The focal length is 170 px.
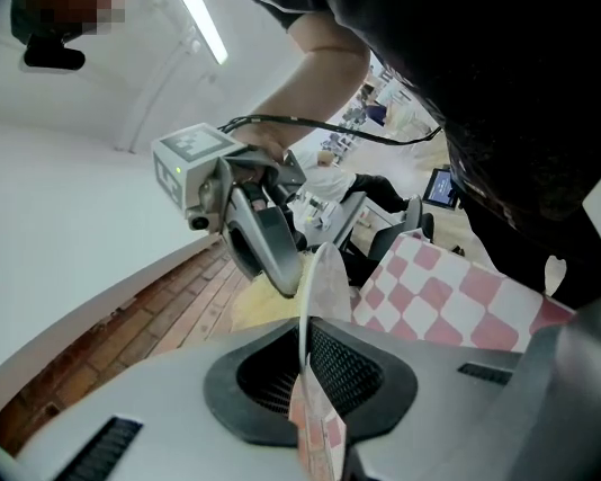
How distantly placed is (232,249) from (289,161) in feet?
0.42

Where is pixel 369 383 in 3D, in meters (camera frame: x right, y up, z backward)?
(0.028, -0.060, -0.057)

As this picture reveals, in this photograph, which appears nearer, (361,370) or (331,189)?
(361,370)

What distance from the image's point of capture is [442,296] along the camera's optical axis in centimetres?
32.0

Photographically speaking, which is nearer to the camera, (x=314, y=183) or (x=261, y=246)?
(x=261, y=246)

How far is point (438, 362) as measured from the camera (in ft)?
0.15

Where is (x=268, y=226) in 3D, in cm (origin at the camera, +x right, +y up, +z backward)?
(-2.5, 1.1, -13.3)

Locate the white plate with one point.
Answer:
(324, 283)

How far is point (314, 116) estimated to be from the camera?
195mm

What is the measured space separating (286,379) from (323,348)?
0.03 meters

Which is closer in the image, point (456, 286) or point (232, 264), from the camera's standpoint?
point (456, 286)

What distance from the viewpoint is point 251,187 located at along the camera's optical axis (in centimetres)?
14.4

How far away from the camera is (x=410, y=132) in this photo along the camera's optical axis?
2012mm

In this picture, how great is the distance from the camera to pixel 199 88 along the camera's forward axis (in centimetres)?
169.1

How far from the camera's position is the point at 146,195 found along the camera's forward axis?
0.71 meters

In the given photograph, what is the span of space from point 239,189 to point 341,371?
0.14m

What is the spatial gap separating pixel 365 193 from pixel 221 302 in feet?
3.60

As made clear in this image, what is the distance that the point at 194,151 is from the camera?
119 mm
